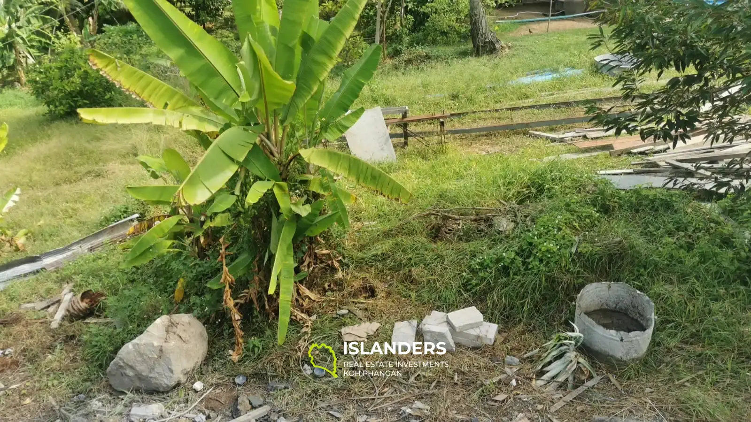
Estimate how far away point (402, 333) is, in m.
3.60
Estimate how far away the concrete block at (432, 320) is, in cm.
364.1
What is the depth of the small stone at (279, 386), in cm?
331.6
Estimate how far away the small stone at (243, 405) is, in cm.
315.8
